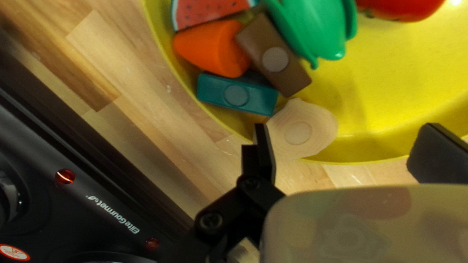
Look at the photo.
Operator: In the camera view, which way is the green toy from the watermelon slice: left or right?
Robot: right
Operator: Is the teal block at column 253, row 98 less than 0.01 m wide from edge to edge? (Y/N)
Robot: N
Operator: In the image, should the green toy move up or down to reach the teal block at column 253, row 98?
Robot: down
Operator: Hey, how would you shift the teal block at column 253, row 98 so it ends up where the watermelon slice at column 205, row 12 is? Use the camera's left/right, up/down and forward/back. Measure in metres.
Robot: 0.028 left, 0.045 up, 0.023 back
